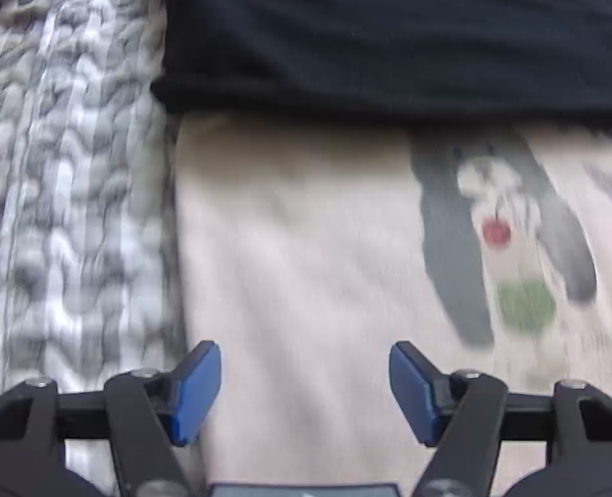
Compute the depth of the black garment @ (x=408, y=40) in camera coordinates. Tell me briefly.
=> It's about 0.233 m away.
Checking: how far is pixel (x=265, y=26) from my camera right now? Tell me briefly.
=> I'd say 0.213 m.
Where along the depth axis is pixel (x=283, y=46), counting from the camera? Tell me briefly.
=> The depth is 0.209 m.
